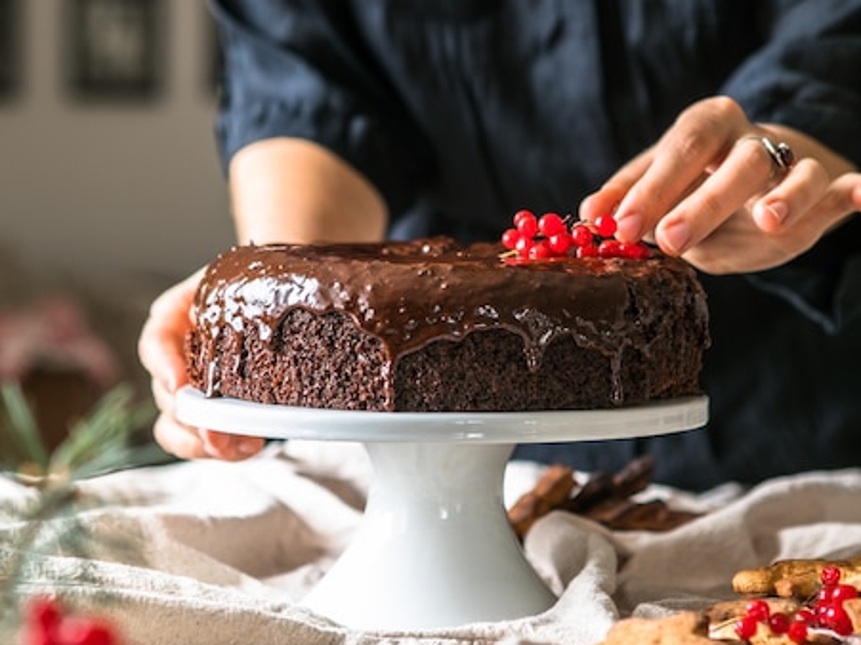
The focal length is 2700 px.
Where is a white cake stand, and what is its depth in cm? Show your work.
Pixel: (434, 504)
Edges: (182, 420), (705, 420)
Size in pixels = 705 − 182 = 523 px
Actual size ≈ 25.4 cm
Distance = focal length × actual size / size in pixels = 2700 × 25.4 / 523 = 131.1 cm
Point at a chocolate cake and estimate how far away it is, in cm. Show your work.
Pixel: (443, 327)
Edges: (195, 323), (707, 331)
Size in pixels = √((707 − 195)² + (331 − 323)²) = 512 px
Actual size ≈ 24.4 cm
Distance = focal length × actual size / size in pixels = 2700 × 24.4 / 512 = 128.7 cm
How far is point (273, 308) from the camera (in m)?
1.316
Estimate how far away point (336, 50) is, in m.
1.781
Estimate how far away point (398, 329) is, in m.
1.274
